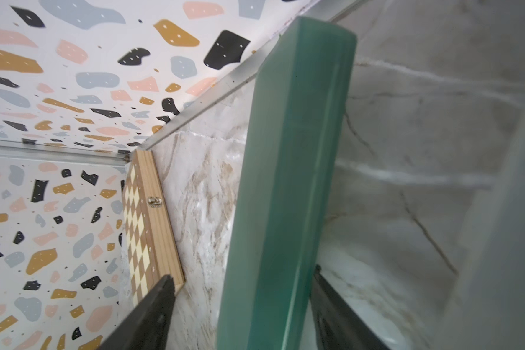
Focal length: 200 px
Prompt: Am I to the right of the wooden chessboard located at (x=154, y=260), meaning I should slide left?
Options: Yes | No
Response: Yes

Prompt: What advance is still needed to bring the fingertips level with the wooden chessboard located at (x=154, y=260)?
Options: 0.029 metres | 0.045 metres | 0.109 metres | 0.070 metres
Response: 0.109 metres

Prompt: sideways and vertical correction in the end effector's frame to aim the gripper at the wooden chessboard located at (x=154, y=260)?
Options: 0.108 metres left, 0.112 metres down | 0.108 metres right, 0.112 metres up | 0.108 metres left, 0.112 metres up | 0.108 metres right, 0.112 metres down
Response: 0.108 metres left, 0.112 metres down

